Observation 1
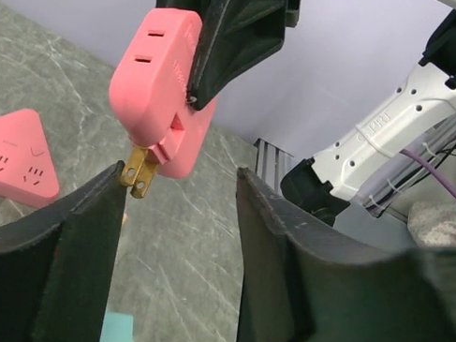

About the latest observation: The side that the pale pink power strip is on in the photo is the left.
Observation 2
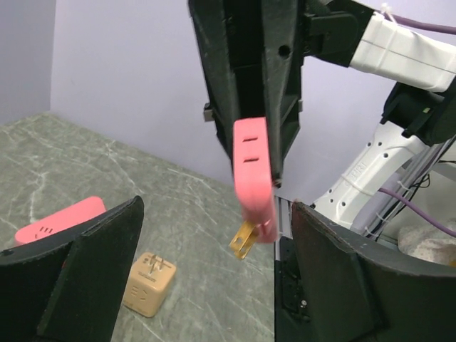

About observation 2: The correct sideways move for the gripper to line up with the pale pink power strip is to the left.
